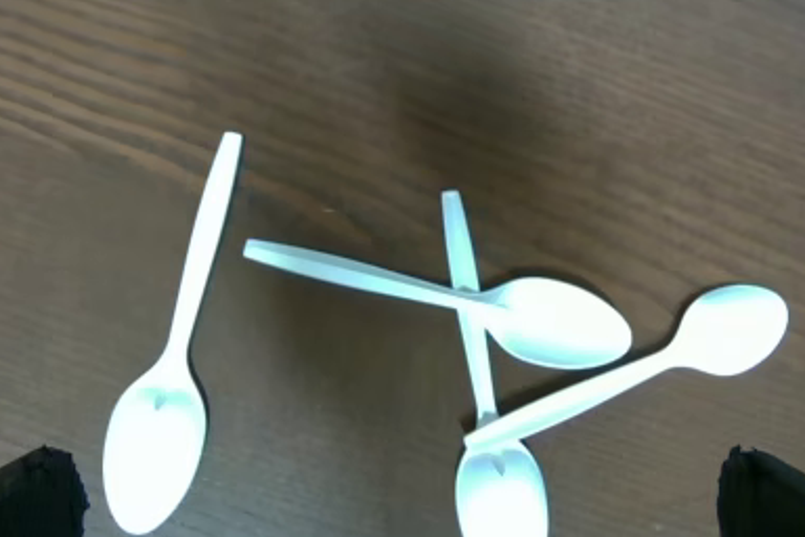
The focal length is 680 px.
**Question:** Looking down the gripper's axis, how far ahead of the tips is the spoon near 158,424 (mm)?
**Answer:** 137 mm

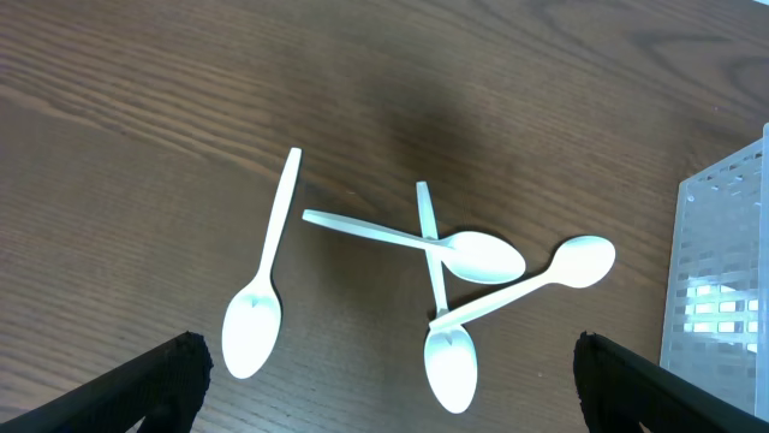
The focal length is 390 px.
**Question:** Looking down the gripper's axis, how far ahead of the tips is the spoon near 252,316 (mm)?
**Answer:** 137 mm

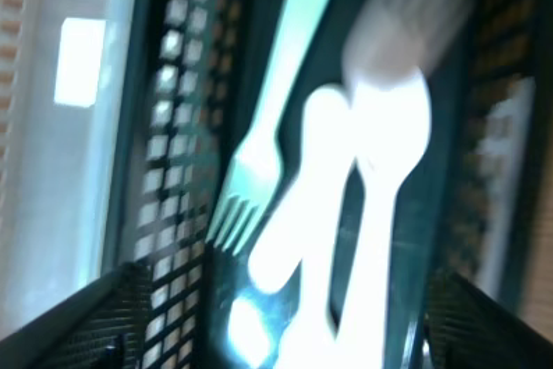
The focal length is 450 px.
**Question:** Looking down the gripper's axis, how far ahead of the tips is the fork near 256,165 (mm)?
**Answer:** 115 mm

